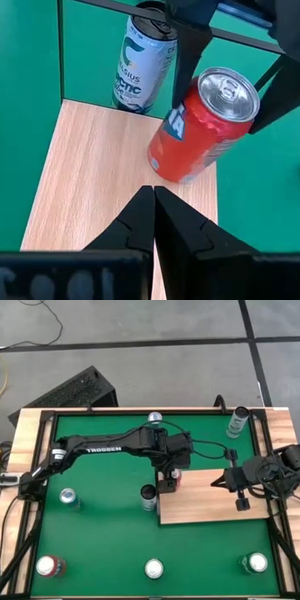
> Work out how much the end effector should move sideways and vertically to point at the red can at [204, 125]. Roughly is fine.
I'd say 5 centimetres to the right and 0 centimetres up.
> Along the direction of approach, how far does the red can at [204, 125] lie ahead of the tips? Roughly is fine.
It's 11 centimetres.
